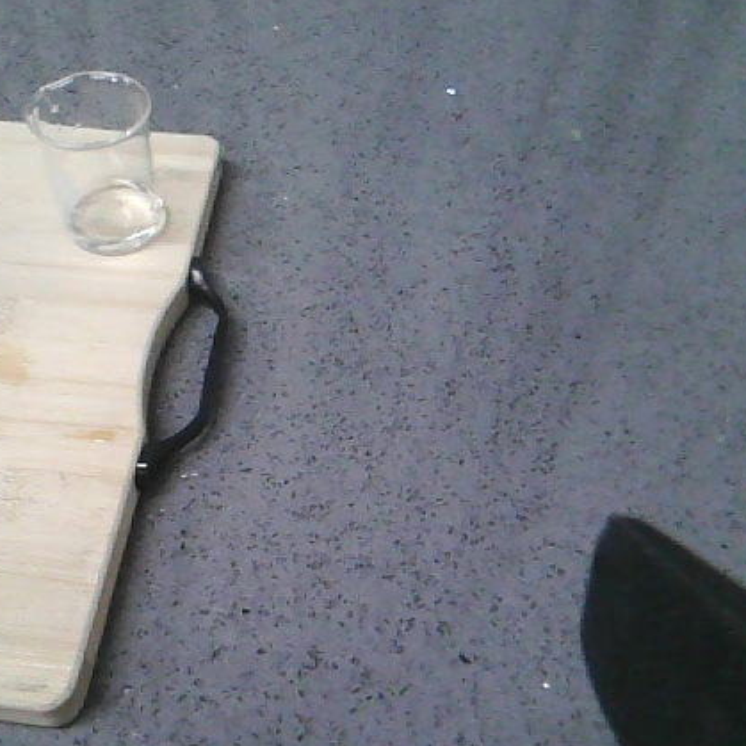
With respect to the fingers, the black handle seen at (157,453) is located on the left.
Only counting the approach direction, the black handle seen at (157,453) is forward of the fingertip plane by 18.2 centimetres.
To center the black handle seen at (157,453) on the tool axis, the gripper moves 4.7 centimetres left and 7.5 centimetres down.
